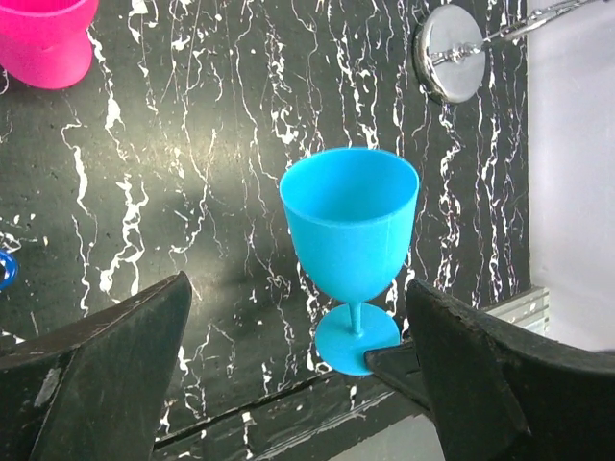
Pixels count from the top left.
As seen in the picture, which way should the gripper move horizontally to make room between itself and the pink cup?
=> Right.
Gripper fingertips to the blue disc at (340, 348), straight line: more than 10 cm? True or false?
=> True.
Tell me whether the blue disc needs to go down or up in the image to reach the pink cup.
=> Up.
